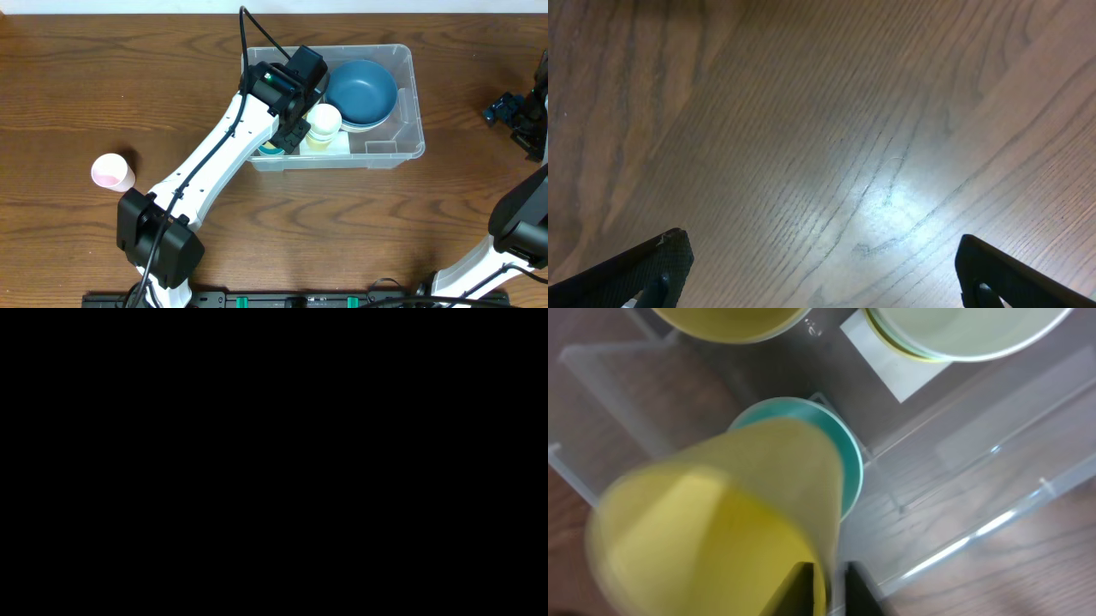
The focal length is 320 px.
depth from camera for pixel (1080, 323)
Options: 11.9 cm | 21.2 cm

21.2 cm

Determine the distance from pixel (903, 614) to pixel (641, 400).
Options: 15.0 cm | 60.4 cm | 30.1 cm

30.1 cm

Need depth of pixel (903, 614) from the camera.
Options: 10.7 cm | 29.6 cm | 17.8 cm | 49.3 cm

29.6 cm

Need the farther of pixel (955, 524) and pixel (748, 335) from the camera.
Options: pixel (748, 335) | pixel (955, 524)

pixel (955, 524)

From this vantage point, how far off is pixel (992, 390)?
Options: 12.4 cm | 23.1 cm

23.1 cm

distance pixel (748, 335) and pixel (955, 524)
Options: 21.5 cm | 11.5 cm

21.5 cm

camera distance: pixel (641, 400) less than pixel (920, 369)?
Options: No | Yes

No

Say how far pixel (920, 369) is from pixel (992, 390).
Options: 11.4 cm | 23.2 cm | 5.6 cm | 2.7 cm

5.6 cm

